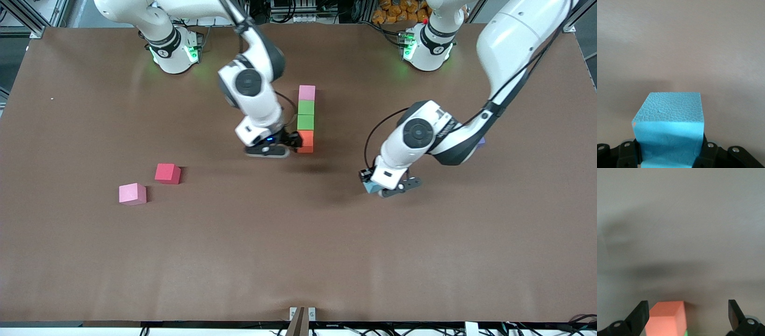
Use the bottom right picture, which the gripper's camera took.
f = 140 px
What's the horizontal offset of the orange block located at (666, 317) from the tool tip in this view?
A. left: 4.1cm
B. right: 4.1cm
A

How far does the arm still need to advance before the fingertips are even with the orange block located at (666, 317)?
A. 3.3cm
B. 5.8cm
B

